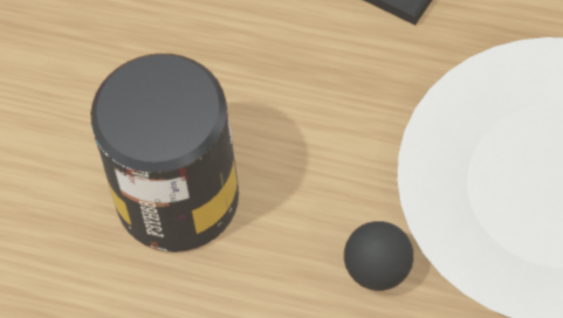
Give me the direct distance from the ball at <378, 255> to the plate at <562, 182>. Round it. about 13 centimetres
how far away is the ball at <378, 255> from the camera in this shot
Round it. about 86 centimetres
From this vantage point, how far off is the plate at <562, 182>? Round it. about 92 centimetres
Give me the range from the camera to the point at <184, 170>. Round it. about 82 centimetres
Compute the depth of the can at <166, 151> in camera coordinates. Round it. about 82 centimetres
